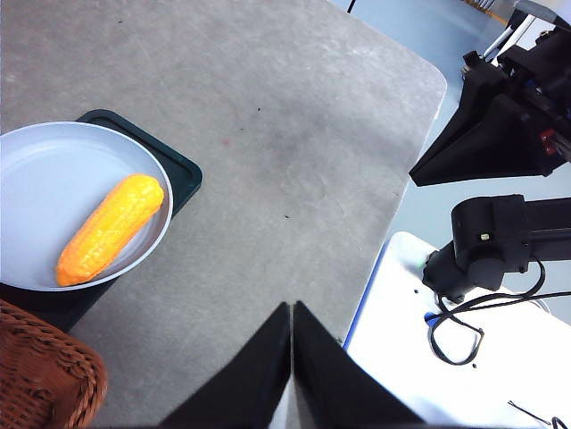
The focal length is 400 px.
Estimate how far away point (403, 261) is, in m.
0.54
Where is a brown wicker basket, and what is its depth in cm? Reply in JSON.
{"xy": [52, 375], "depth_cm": 32.2}
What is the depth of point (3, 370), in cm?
32.7
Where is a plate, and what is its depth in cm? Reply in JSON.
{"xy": [60, 167], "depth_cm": 45.6}
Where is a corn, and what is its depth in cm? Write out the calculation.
Position in the image: (136, 197)
Edges: (60, 284), (154, 177)
Span in the image = sqrt((154 - 60)**2 + (284 - 177)**2) = 142 px
True span ~ 13.7 cm
Distance = focal length * true span / span in the image = 400 * 13.7 / 142 = 38.6 cm
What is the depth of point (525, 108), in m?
0.25
